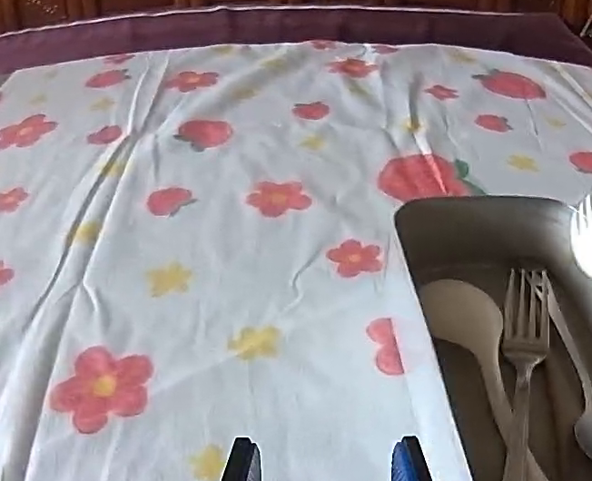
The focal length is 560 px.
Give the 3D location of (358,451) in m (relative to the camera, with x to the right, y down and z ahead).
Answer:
(0.028, 0.096, 0.240)

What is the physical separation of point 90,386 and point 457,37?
3.119 feet

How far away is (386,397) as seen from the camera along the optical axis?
26.4 cm

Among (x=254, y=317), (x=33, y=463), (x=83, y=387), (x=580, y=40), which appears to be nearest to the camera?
(x=33, y=463)

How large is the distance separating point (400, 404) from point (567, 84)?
0.50 meters

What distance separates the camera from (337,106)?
0.51 metres

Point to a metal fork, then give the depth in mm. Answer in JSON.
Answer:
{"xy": [525, 325], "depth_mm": 283}

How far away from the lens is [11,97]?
566 mm

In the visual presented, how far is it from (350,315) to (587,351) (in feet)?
0.45

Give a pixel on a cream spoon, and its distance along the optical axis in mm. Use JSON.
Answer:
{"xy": [466, 314], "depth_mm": 276}

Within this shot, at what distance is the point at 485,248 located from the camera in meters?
0.32

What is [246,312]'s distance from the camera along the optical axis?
0.31 metres

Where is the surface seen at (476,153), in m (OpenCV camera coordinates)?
(0.148, -0.075, 0.444)

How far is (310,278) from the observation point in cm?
32.9

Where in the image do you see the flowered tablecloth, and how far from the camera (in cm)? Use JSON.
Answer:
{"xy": [109, 277], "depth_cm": 33.3}

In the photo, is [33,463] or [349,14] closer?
[33,463]

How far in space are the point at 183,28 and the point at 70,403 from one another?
3.025 feet

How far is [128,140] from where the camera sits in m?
0.47

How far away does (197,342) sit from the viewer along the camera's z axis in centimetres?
29.2
